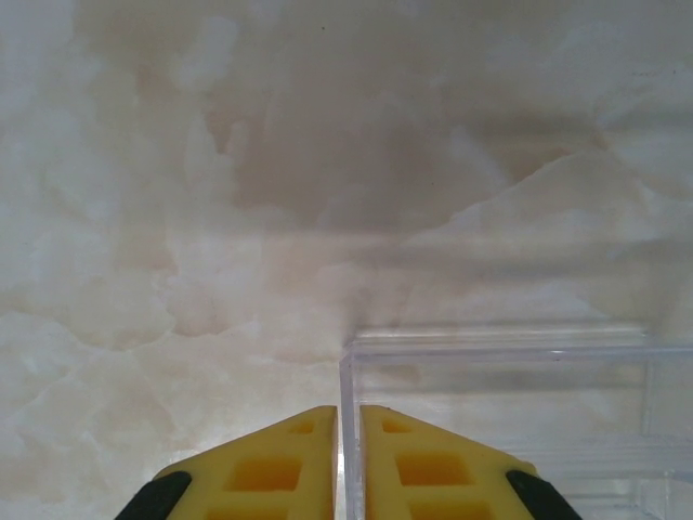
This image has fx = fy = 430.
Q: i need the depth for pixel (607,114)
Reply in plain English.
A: From the look of it, pixel (607,114) is 132 mm from the camera.
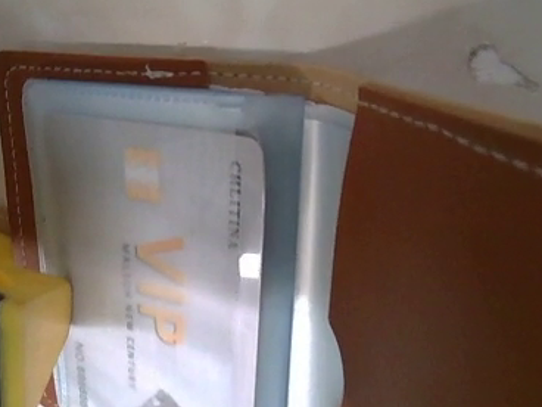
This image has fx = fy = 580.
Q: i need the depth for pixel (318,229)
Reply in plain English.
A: From the look of it, pixel (318,229) is 116 mm from the camera.
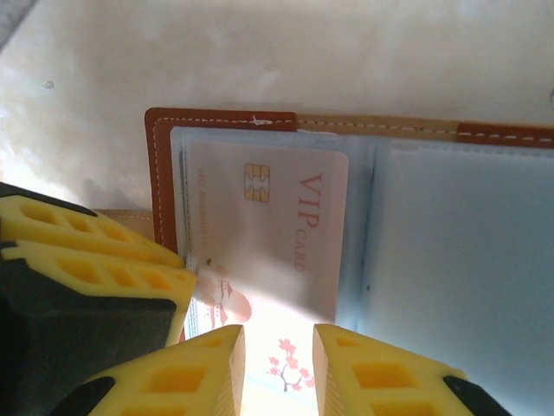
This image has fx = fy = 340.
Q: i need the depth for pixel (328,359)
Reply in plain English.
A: From the look of it, pixel (328,359) is 71 mm from the camera.
